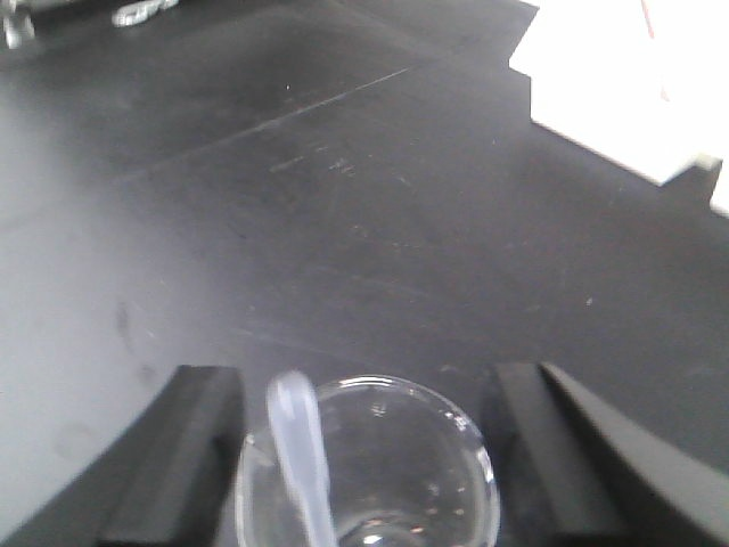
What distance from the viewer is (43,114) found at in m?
0.543

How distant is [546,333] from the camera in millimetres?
356

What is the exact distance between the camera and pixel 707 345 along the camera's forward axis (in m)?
0.342

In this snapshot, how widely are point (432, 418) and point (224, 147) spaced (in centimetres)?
37.1

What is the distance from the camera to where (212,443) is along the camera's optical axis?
0.301 feet

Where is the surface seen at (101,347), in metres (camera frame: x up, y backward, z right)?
(-0.054, -0.340, -0.156)

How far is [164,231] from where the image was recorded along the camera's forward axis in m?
0.412

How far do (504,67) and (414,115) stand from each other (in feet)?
0.452

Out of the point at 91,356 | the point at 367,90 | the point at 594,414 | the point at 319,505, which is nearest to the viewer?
the point at 594,414

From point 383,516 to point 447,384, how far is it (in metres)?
0.124

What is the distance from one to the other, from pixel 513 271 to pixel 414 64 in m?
0.324

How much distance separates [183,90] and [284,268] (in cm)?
28.6

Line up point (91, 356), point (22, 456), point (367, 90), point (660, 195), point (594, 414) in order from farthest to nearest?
point (367, 90) → point (660, 195) → point (91, 356) → point (22, 456) → point (594, 414)

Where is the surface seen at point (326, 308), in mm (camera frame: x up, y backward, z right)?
(-34, -370, -24)

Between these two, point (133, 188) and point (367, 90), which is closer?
point (133, 188)

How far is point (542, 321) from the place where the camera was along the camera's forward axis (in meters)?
0.363

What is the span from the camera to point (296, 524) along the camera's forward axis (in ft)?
0.579

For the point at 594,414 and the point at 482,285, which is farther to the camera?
the point at 482,285

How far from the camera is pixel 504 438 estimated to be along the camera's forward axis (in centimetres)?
9.8

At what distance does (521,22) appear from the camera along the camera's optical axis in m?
0.708

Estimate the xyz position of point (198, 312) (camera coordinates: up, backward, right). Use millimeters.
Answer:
(-36, -358, -104)

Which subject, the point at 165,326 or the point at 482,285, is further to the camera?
the point at 482,285

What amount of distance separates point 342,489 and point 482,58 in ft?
1.793
